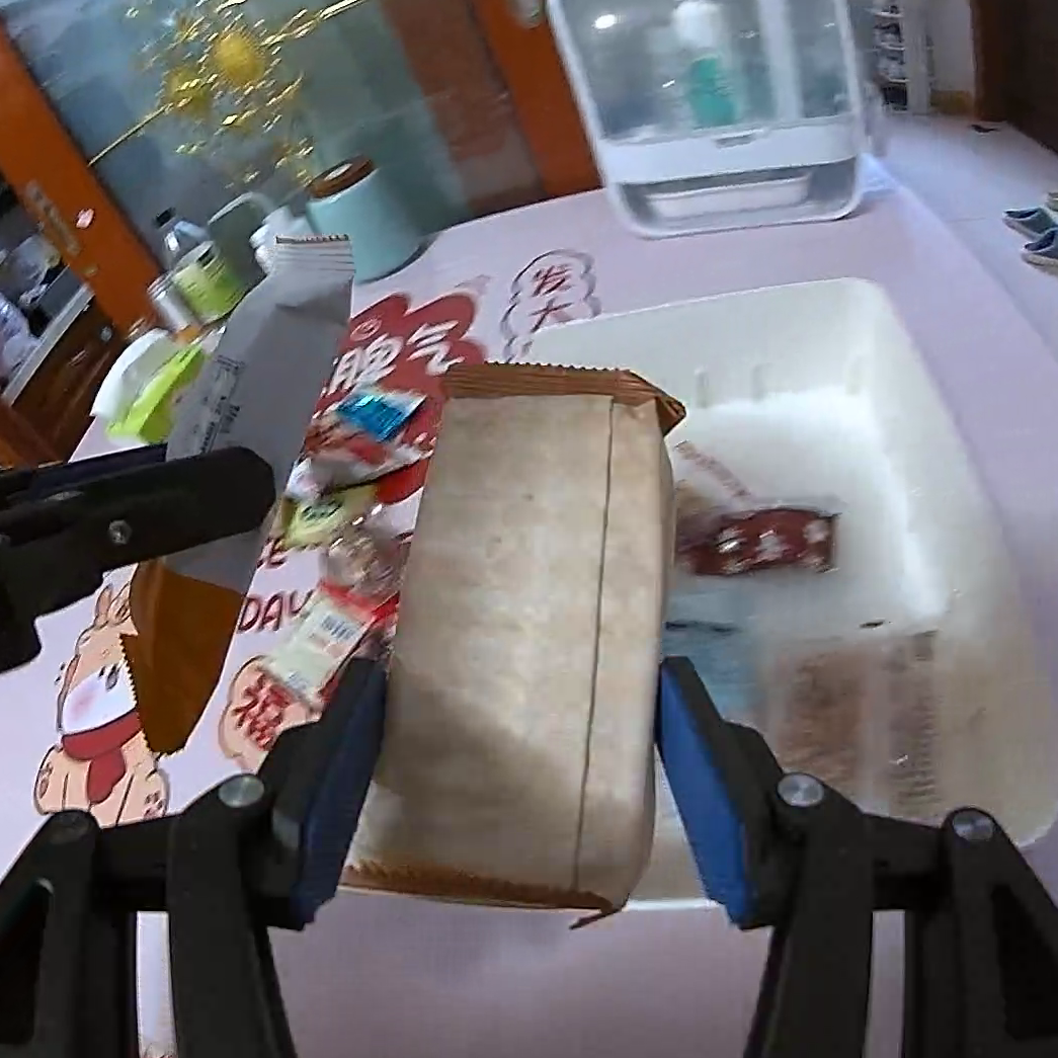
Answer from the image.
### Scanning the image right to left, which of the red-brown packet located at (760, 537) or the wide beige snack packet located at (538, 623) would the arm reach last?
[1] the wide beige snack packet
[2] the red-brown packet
1

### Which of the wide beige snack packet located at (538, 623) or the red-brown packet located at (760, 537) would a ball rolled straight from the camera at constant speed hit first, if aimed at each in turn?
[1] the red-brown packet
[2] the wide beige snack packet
2

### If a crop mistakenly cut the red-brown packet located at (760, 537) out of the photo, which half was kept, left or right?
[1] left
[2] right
1

